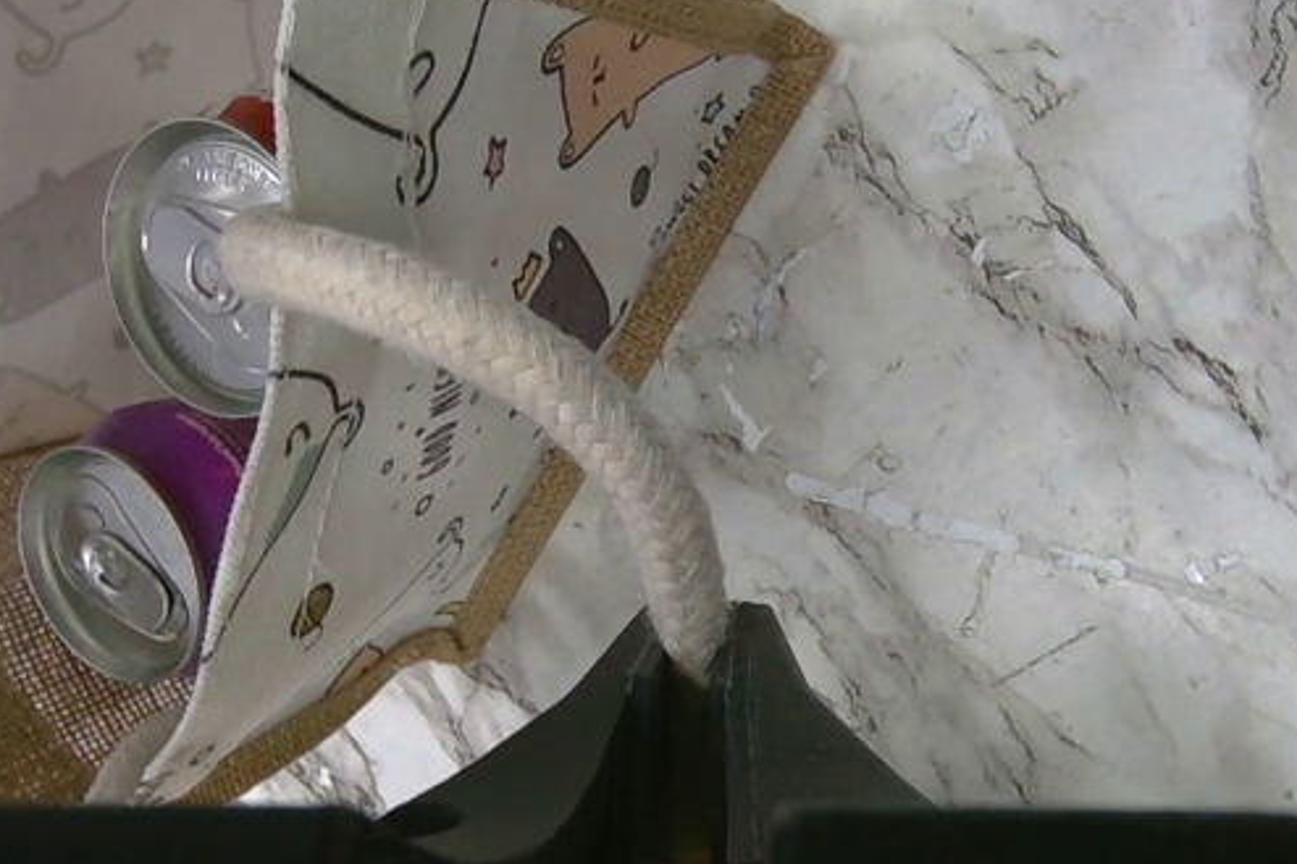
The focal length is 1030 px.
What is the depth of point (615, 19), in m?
0.18
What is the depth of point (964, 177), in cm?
24.5
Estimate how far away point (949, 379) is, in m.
0.26
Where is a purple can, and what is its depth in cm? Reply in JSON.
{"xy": [127, 508], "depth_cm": 21.3}
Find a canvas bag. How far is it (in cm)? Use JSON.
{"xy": [641, 82], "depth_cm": 20.0}
